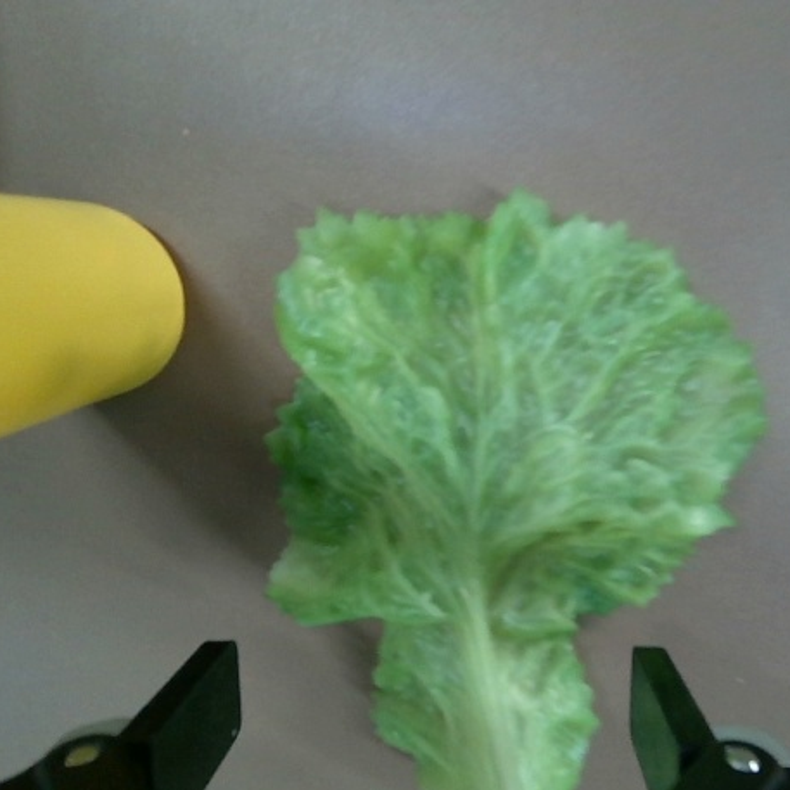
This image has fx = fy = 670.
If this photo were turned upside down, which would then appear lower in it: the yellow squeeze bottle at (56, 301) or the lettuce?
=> the yellow squeeze bottle
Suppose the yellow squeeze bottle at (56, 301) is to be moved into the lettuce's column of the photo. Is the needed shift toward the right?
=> yes
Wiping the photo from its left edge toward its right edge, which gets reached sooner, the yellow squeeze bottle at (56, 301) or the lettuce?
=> the yellow squeeze bottle
